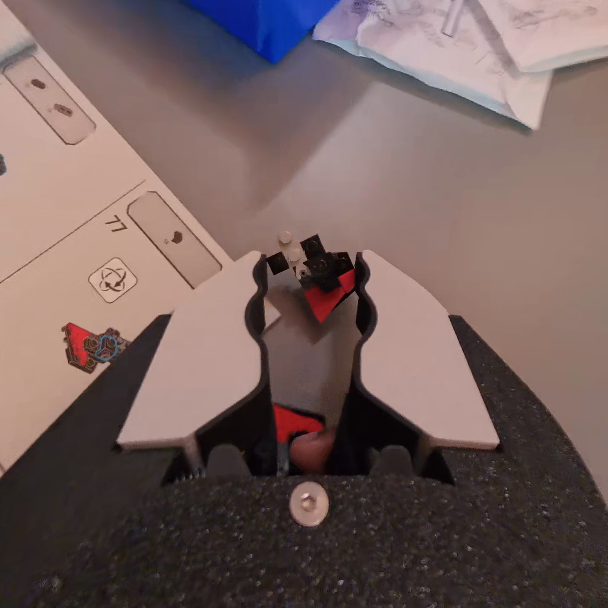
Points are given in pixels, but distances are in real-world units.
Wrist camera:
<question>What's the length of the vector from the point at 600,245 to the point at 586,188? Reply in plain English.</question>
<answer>The 3D distance between the point at 600,245 and the point at 586,188 comes to 0.034m.</answer>
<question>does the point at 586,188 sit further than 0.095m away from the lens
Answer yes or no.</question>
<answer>Yes</answer>
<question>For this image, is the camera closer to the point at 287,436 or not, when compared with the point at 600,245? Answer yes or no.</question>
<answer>Yes</answer>
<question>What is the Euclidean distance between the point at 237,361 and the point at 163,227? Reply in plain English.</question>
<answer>Straight-line distance, the point at 237,361 to the point at 163,227: 0.104m.</answer>
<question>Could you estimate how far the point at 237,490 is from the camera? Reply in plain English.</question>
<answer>The point at 237,490 appears at a camera distance of 0.054m.</answer>
